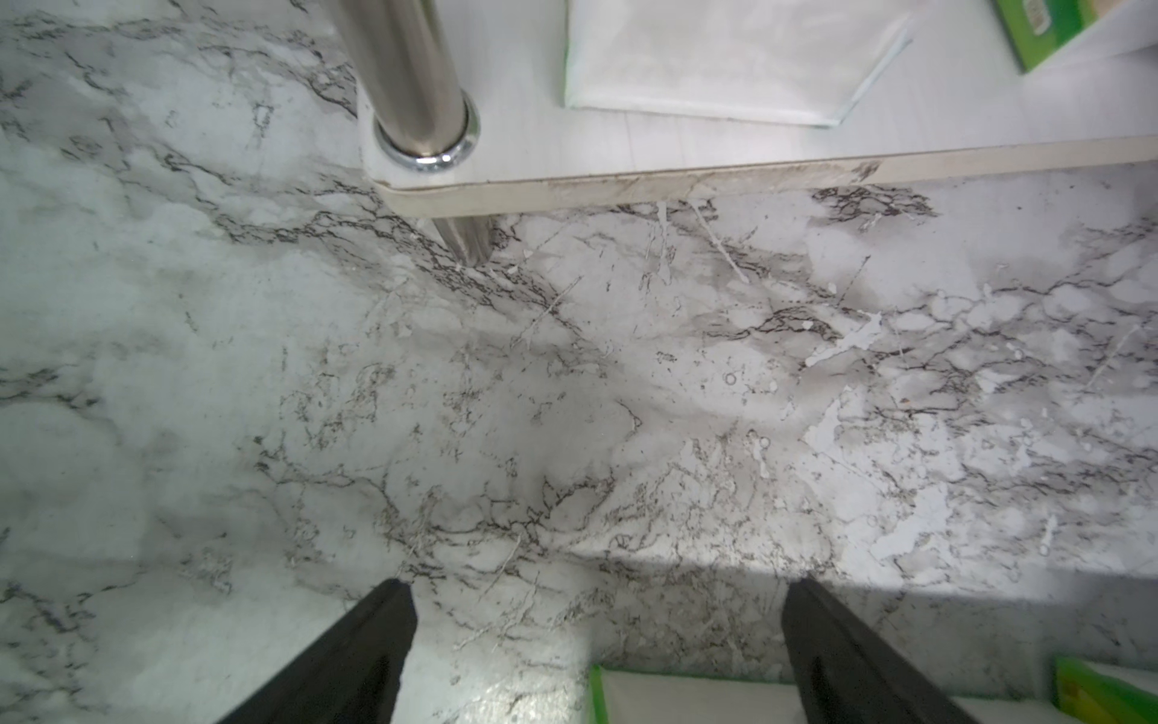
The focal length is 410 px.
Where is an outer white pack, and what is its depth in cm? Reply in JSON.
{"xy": [781, 61], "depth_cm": 11.1}
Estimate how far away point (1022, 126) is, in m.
0.14
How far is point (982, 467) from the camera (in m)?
0.19
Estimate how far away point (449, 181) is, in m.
0.12
